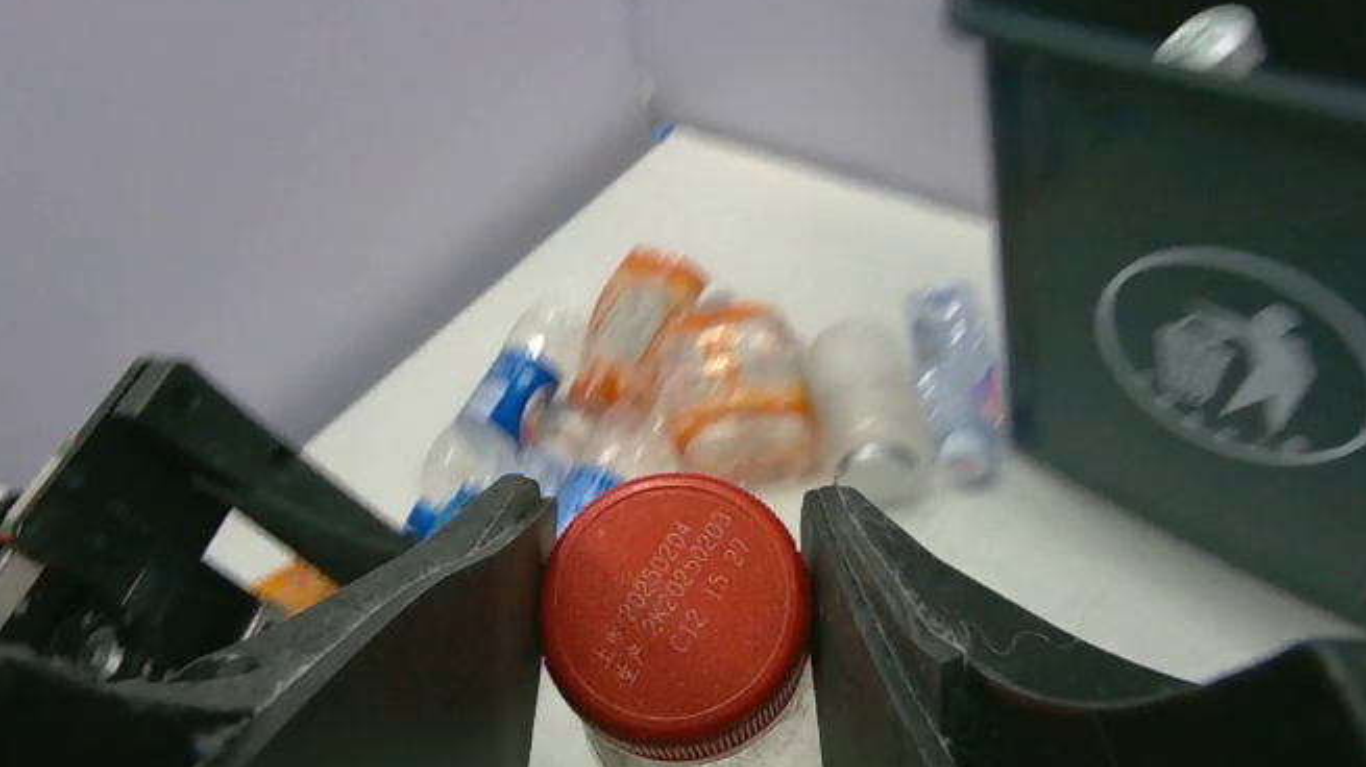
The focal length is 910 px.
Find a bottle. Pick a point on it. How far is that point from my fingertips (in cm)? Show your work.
Where the fingertips would meet: pixel (675, 497), depth ≈ 14.9 cm
Bottle: pixel (672, 584), depth ≈ 12.2 cm
Ahead = object depth - fingertip depth = 12.2 - 14.9 = -2.7 cm
Right of the fingertips ≈ 0.0 cm
Down from the fingertips ≈ 0.9 cm
Straight-line distance = √(ahead² + right² + down²) = √((-2.7)² + 0.0² + 0.9²) = 2.8 cm
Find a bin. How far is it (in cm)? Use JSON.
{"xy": [1294, 232], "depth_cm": 35.5}
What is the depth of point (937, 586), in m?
0.10
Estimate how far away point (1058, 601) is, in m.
0.56
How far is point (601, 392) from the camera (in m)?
0.72
